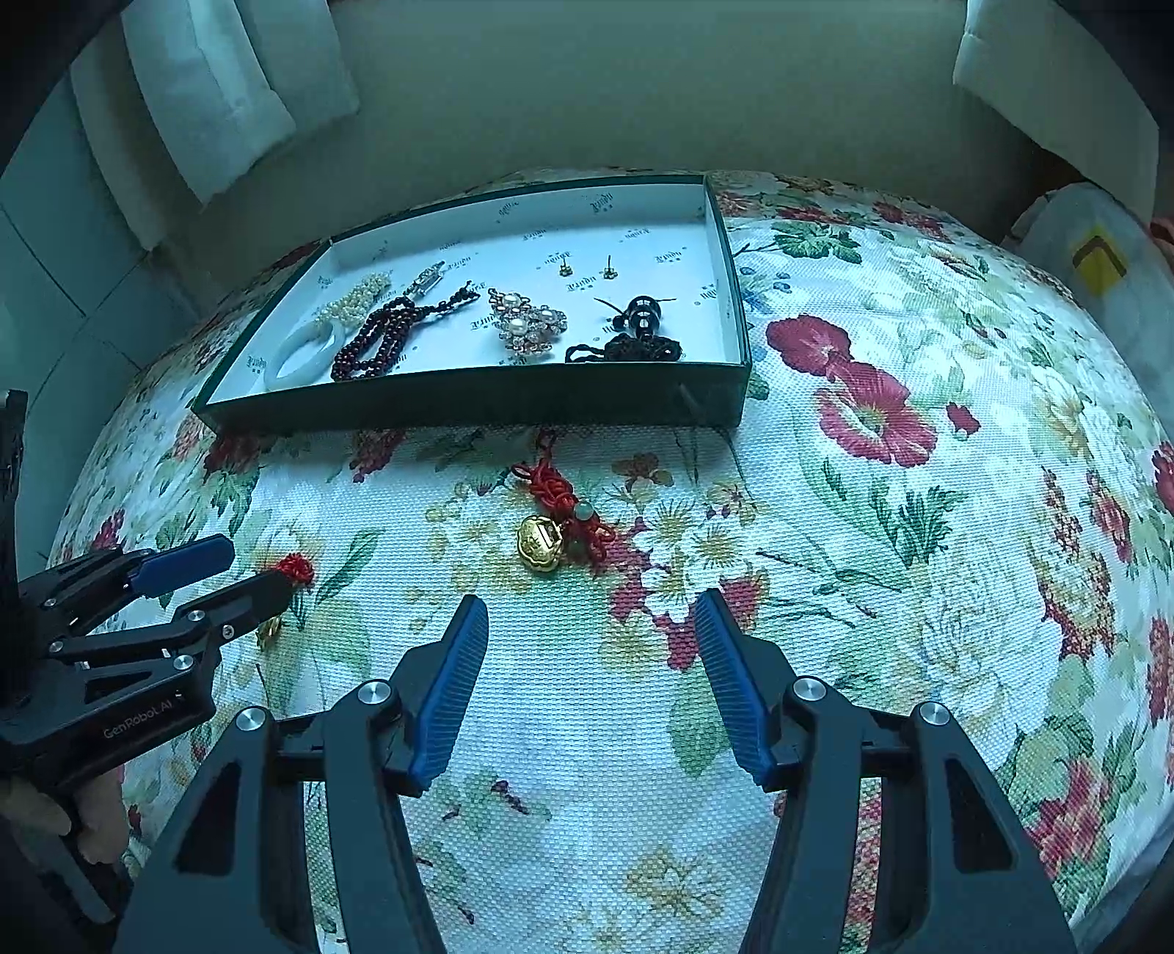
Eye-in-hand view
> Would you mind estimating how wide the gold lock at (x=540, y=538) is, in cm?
1.7
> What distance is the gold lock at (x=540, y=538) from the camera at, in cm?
15.5
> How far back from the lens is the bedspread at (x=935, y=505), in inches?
5.7
